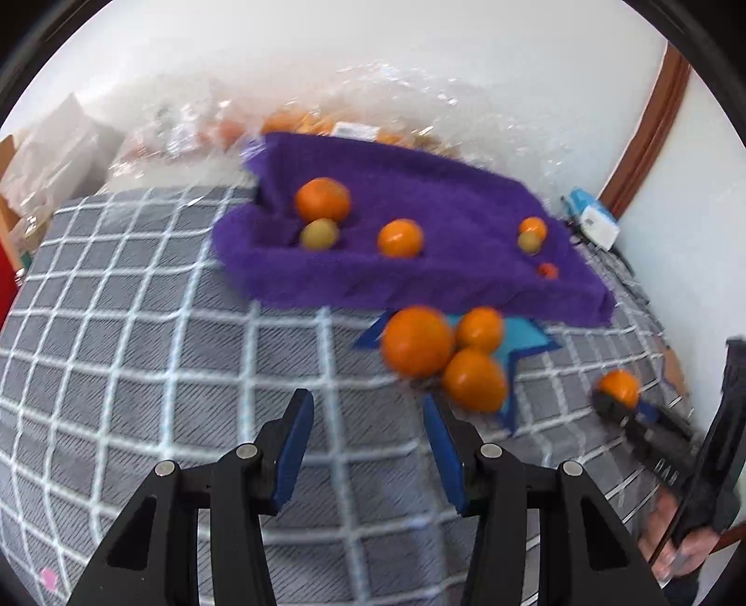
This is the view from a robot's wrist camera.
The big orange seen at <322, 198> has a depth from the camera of 18.9 cm.
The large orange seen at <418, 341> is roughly 3.8 cm across.
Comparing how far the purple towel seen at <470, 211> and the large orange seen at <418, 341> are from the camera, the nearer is the large orange.
